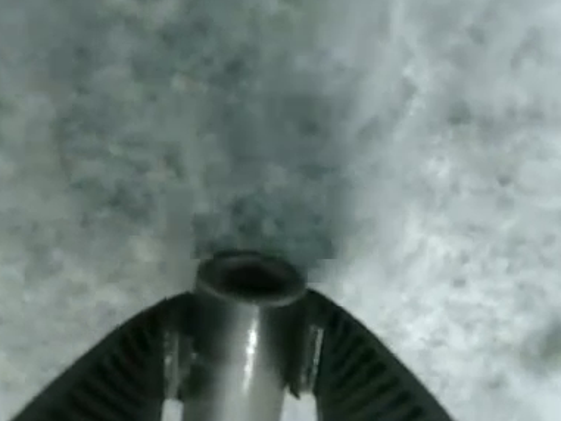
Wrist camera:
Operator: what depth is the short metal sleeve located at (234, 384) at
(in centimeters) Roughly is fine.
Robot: Maybe 11 cm.
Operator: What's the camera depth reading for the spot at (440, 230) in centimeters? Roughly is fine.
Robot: Estimated at 12 cm.
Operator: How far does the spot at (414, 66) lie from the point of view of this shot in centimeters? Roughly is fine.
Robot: Roughly 11 cm.
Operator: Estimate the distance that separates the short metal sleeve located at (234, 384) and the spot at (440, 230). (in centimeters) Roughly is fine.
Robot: Somewhere around 5 cm.
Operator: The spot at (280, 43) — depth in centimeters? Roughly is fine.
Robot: Approximately 11 cm.
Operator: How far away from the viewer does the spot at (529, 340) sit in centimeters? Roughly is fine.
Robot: It's 13 cm away.
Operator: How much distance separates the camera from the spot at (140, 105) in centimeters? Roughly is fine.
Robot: 12 cm or so.
